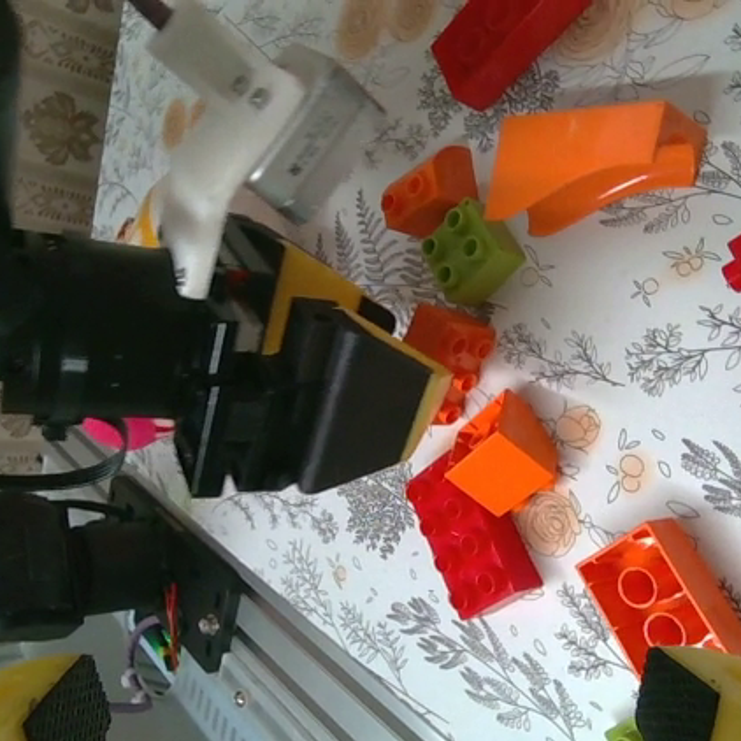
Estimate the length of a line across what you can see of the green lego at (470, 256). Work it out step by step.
True size ~ 3.5 cm
Opposite edges: (441, 227), (500, 285)
Size in the image = sqrt((500 - 441)**2 + (285 - 227)**2) = 83 px
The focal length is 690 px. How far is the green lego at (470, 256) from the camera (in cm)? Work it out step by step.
Distance from the camera = focal length * true size / size in the image = 690 * 3.5 / 83 = 29.1 cm
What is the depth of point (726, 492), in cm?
22.2
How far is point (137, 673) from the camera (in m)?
0.539
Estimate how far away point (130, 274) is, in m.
0.199
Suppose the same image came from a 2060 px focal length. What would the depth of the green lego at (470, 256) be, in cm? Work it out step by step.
Distance from the camera = focal length * true size / size in the image = 2060 * 3.5 / 83 = 86.9 cm
